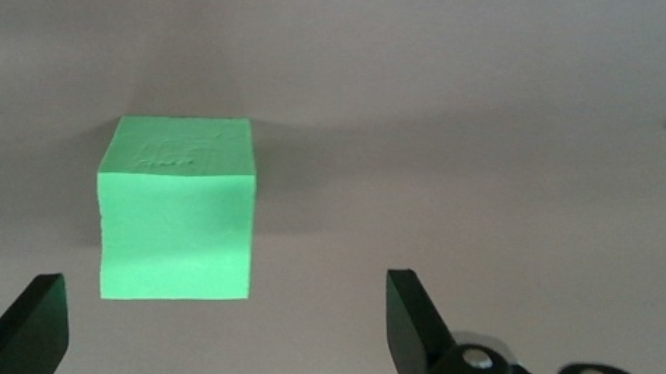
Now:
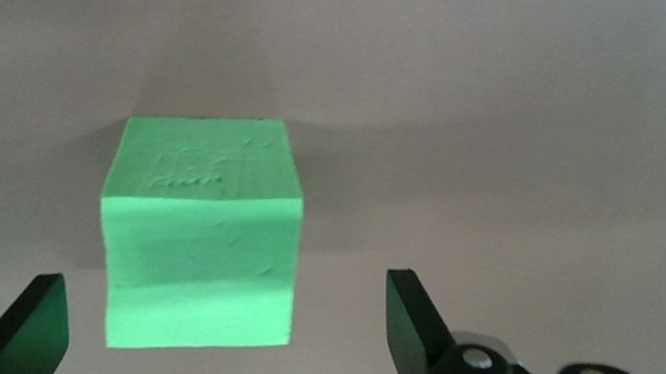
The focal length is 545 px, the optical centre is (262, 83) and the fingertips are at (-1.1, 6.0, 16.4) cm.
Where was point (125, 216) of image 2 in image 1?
[116, 188]
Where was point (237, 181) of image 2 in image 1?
[205, 163]
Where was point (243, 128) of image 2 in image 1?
[215, 124]
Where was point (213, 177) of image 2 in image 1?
[187, 160]
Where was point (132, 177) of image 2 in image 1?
[122, 159]
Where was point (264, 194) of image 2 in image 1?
[225, 172]
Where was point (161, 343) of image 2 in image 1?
[145, 295]
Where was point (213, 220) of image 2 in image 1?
[185, 191]
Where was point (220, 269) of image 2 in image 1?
[192, 233]
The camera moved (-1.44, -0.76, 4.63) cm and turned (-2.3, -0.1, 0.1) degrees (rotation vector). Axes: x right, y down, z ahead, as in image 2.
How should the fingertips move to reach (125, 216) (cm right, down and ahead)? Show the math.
In image 1: (116, 188)
Lens distortion: small
Corrected for the turn = (116, 188) rotated by (2.3, 0.1, -0.1) degrees = (118, 166)
Shift in y = 166 - 216 = -50 px
Pixels from centre = 166 - 83 = 83 px
Depth = (focal length · move down - pixels from centre · move ahead) / shift = (545 · (-0.76) - 83 · 4.63) / (-50) = (-414.2 - 384.29) / (-50) = -798.49 / (-50) = 16.0 cm
Right of the camera = (x - centre x) · depth / focal length = (125 - 262) · 16.0 / 545 = -4.0 cm
Down from the camera = (y - centre y) · depth / focal length = (216 - 83) · 16.0 / 545 = 3.9 cm
Offset = (right, down, depth) - fingertips = (-4.0, 3.9, 16.0) - (-1.1, 6.0, 16.4) = (-2.9, -2.1, -0.4) cm
Between the fingers? no
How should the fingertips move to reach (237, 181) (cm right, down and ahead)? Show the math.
In image 1: (205, 163)
Lens distortion: small
Corrected for the turn = (205, 163) rotated by (2.3, 0.1, -0.1) degrees = (206, 141)
Shift in y = 141 - 181 = -40 px
Pixels from centre = 141 - 83 = 58 px
Depth = (focal length · move down - pixels from centre · move ahead) / shift = (545 · (-0.76) - 58 · 4.63) / (-40) = (-414.2 - 268.54) / (-40) = -682.74 / (-40) = 17.1 cm
Right of the camera = (x - centre x) · depth / focal length = (237 - 262) · 17.1 / 545 = -0.8 cm
Down from the camera = (y - centre y) · depth / focal length = (181 - 83) · 17.1 / 545 = 3.1 cm
Offset = (right, down, depth) - fingertips = (-0.8, 3.1, 17.1) - (-1.1, 6.0, 16.4) = (0.3, -2.9, 0.7) cm
Between the fingers? no
